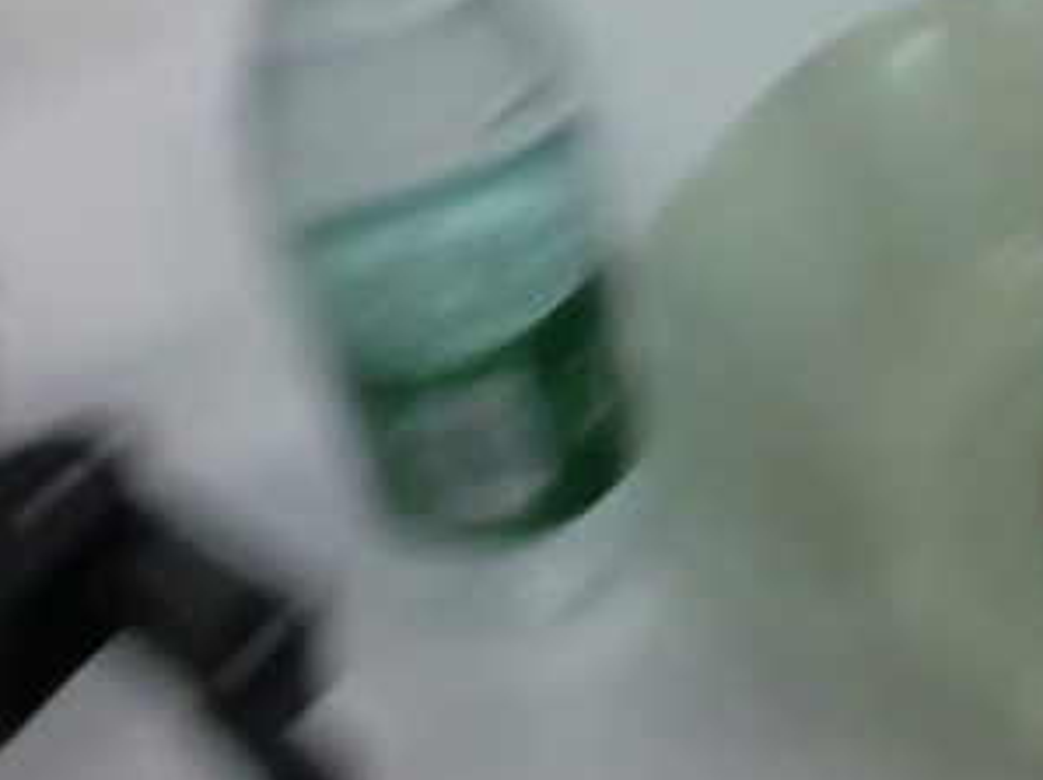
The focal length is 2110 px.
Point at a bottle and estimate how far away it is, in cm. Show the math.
Location: (425, 138)
Endpoints: (264, 168), (581, 108)
Span in the image = √((581 - 264)² + (168 - 108)²) = 323 px
Physical span ≈ 5.8 cm
Distance from the camera = focal length × physical span / span in the image = 2110 × 5.8 / 323 = 37.9 cm
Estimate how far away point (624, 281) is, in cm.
41.5
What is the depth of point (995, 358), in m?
0.463
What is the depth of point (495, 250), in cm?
36.7
